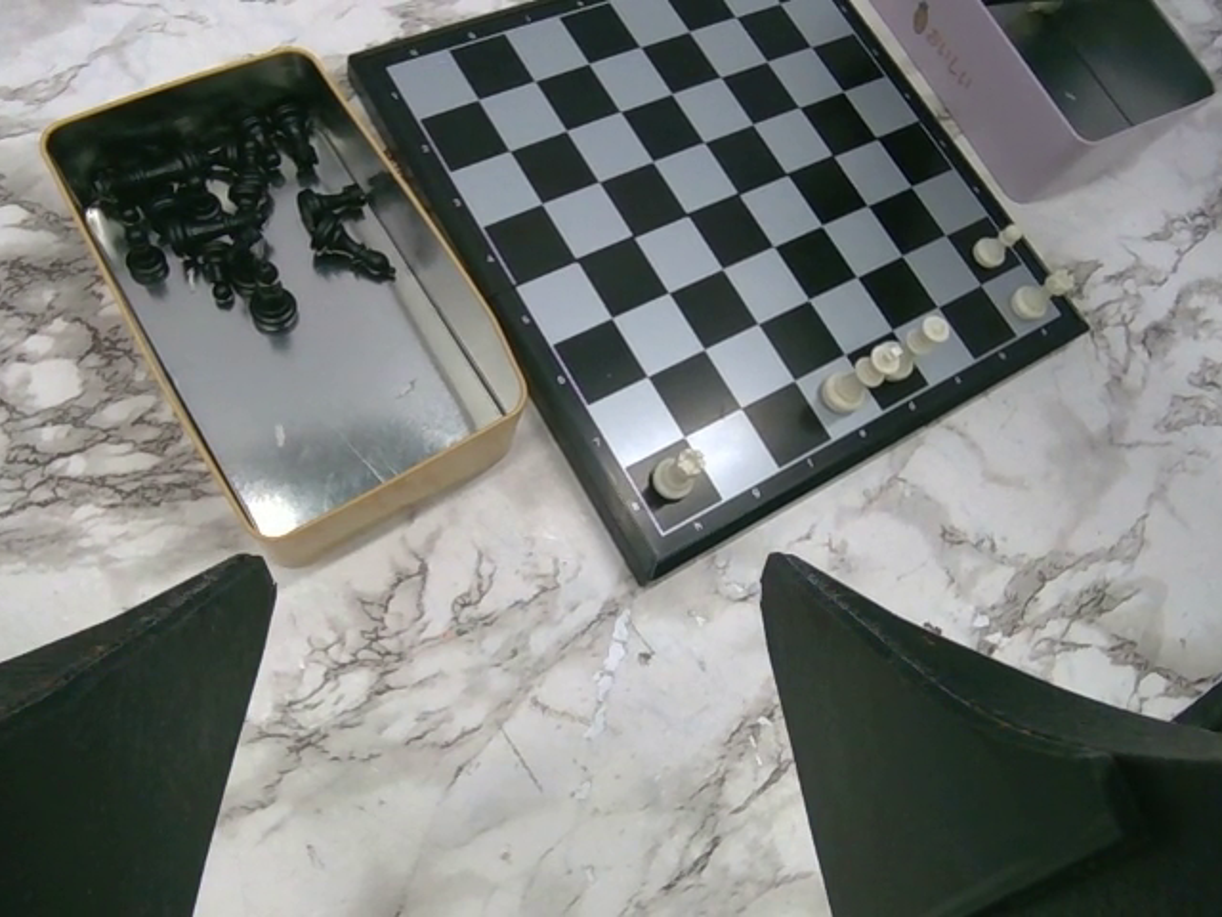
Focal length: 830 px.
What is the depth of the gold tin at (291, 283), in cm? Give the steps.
Real span ~ 12.9 cm
Opposite edges: (150, 363), (422, 211)
Span in the image = sqrt((422 - 150)**2 + (363 - 211)**2) = 312 px
Depth = focal length * real span / span in the image = 830 * 12.9 / 312 = 34.3 cm
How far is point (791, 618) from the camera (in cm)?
13.2
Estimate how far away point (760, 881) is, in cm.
32.7
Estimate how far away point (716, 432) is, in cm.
36.5
